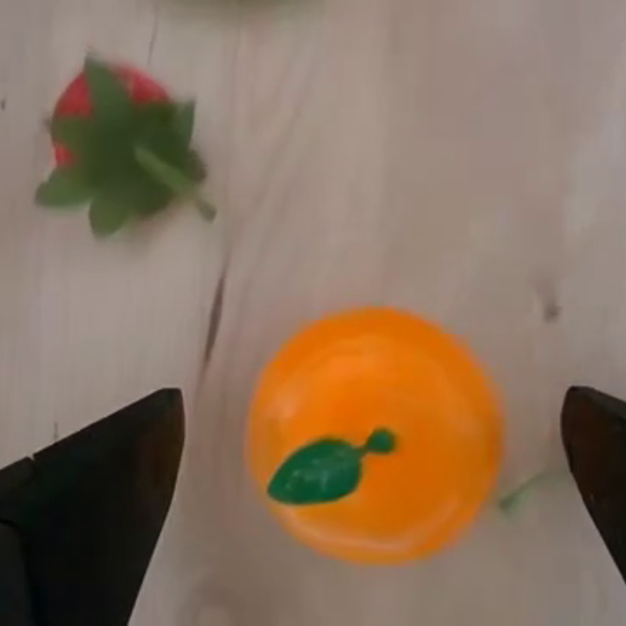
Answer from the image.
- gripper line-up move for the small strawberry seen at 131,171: 4.9 cm to the left; 4.4 cm up
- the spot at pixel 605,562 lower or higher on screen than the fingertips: lower
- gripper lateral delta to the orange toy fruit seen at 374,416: 0.2 cm to the right
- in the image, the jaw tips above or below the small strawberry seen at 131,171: below
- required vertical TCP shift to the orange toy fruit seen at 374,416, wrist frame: 0.5 cm up
